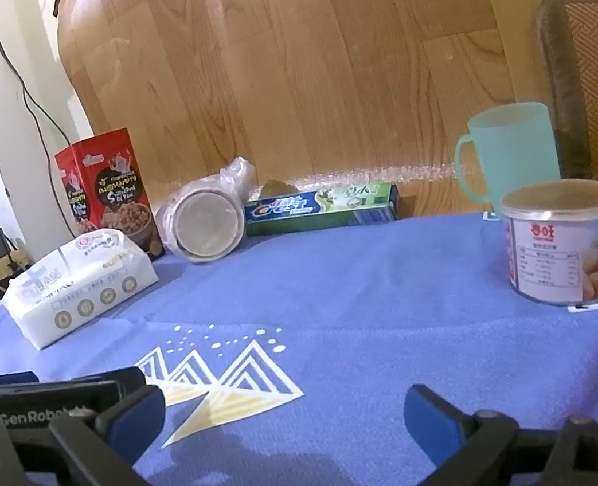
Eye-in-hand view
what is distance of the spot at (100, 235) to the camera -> 41.7 centimetres
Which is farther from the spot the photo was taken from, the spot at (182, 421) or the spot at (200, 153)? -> the spot at (200, 153)
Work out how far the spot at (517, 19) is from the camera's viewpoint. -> 35.9 centimetres
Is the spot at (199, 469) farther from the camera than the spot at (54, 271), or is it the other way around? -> the spot at (54, 271)
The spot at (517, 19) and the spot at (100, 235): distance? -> 49.2 centimetres
